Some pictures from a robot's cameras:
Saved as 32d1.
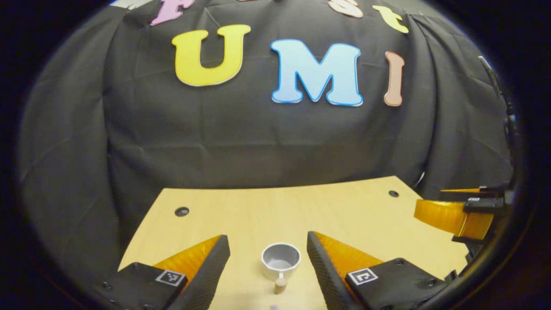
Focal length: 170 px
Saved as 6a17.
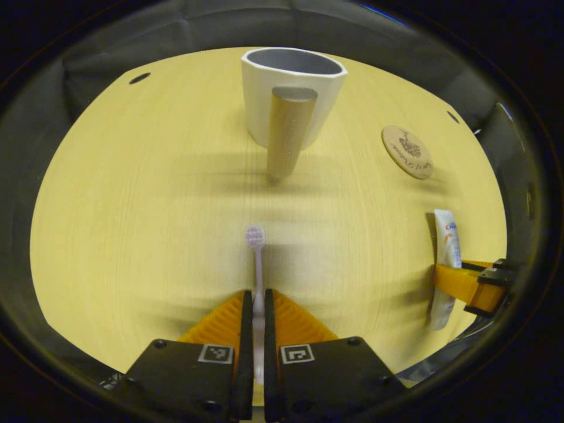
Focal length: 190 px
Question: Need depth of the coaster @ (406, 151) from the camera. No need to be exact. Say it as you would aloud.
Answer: one hundred ninety-nine millimetres

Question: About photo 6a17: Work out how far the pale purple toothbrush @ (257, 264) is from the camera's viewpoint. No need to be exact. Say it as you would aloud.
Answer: one hundred forty-one millimetres

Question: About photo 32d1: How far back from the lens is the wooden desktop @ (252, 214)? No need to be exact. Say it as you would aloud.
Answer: five hundred seventy-eight millimetres

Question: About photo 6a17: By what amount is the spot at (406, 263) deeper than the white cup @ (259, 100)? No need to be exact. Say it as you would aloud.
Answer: thirty-four millimetres

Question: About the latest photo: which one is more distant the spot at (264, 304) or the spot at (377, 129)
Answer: the spot at (377, 129)

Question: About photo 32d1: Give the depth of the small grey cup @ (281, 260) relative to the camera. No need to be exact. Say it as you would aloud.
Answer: three hundred sixty-four millimetres

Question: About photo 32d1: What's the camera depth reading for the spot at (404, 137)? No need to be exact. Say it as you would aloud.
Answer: seven hundred seventy-nine millimetres

